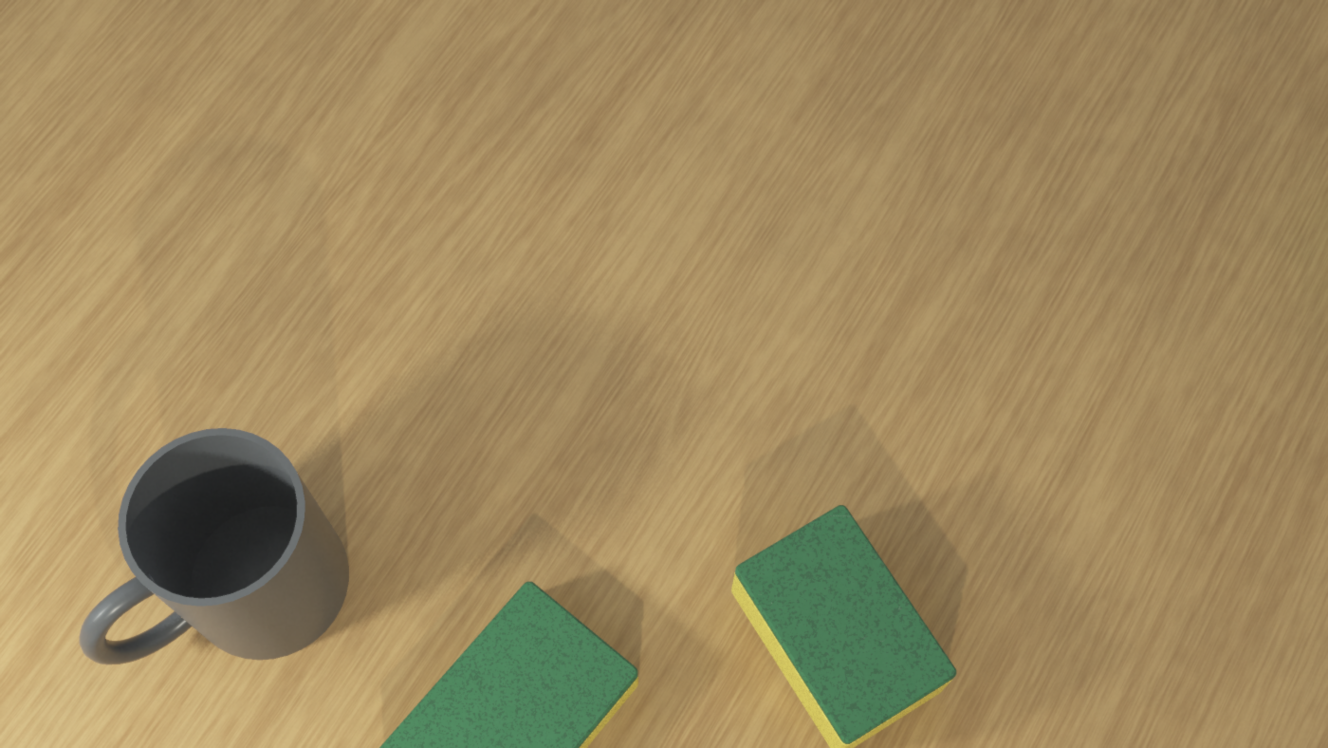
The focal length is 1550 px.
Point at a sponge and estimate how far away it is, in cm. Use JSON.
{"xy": [841, 628], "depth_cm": 64.8}
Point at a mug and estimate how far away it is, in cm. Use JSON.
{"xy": [221, 545], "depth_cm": 69.3}
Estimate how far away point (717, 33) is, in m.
0.805
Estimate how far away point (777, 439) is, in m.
0.719
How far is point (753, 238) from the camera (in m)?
0.760
